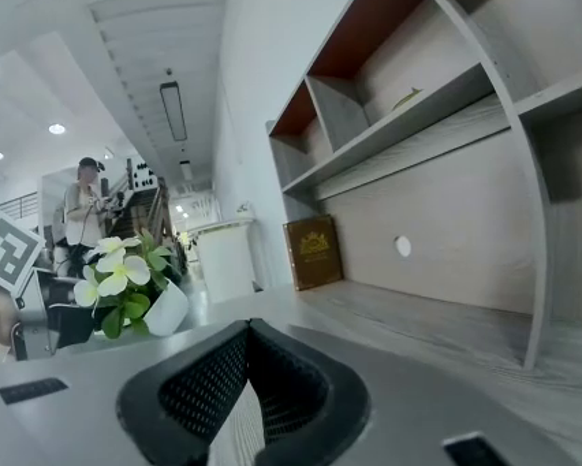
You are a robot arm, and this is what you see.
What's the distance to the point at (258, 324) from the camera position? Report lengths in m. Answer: 0.102m.
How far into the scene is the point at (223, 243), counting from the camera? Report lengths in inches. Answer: 46.9in.
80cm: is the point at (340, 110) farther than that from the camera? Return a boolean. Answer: False
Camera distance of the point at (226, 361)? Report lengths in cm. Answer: 8.4cm.
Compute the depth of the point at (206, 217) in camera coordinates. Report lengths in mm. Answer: 3745mm.
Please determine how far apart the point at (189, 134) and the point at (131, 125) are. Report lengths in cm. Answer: 104.5cm.
